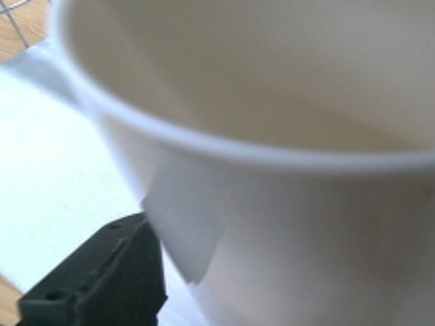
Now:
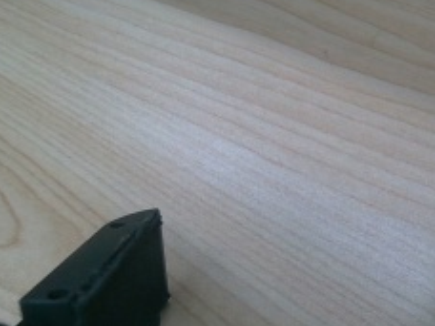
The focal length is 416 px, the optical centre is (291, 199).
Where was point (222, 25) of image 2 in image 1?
out of view
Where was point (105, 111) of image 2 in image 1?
out of view
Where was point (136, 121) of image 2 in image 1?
out of view
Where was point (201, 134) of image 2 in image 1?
out of view
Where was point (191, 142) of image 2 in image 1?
out of view
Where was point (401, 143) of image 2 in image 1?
out of view
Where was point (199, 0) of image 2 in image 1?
out of view
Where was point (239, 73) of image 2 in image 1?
out of view
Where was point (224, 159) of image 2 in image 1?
out of view
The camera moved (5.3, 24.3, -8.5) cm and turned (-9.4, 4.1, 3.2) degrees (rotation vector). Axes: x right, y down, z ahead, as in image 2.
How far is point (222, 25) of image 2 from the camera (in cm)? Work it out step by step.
Same point in image 1: out of view, so can't triangulate
Depth by eye ≈ 15.0 cm
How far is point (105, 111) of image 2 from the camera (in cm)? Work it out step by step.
Same point in image 1: out of view, so can't triangulate
Depth by eye ≈ 13.0 cm
